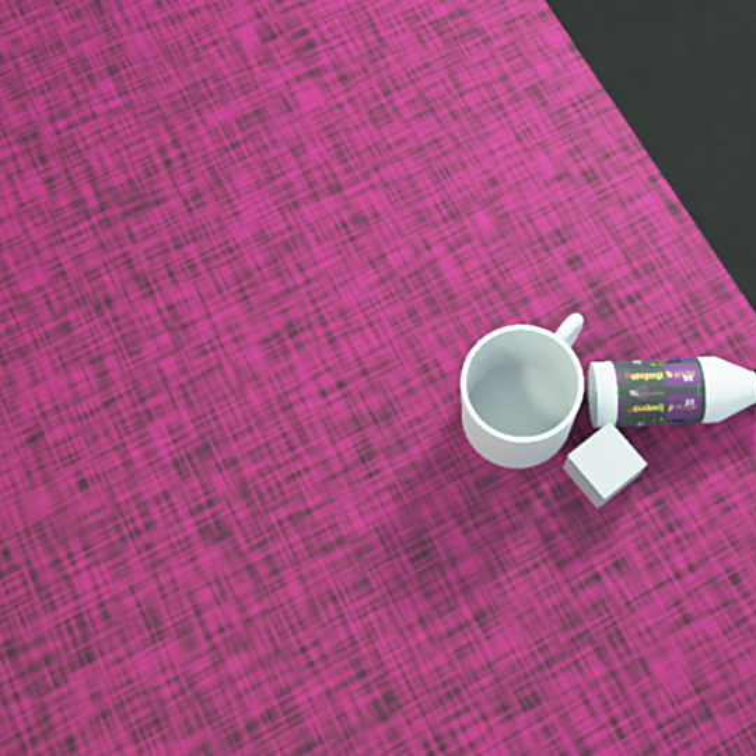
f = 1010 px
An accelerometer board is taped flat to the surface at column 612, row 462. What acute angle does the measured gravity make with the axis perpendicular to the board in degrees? 0
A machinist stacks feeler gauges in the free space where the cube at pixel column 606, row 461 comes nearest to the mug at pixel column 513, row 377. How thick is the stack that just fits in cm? 1.3
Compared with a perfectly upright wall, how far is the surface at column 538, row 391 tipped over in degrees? 90
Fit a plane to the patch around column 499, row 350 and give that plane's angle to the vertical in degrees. 0
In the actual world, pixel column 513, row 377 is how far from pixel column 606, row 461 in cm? 11.3
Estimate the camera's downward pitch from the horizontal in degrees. 72
